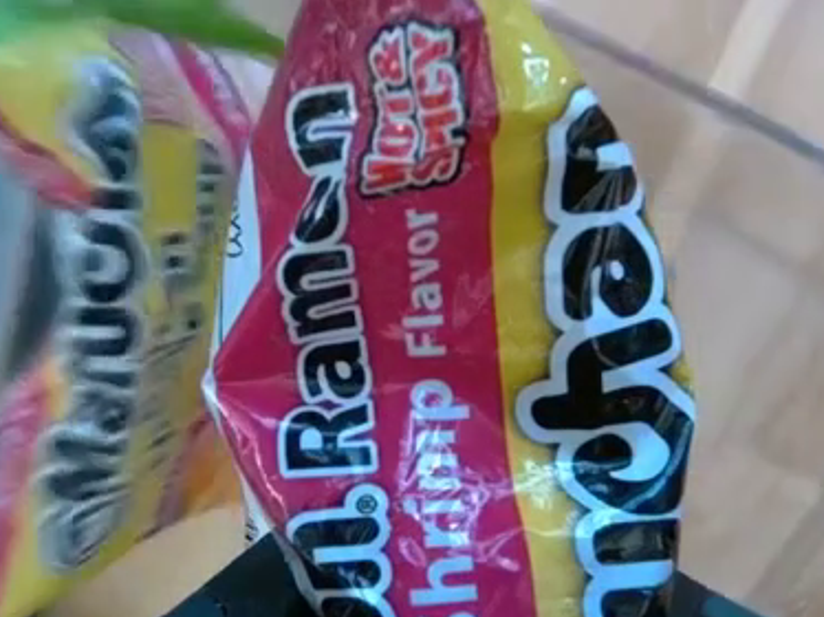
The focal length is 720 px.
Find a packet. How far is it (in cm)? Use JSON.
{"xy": [450, 397], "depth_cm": 6.9}
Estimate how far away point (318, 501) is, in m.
0.069
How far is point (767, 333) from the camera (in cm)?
20.3
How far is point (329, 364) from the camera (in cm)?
7.1
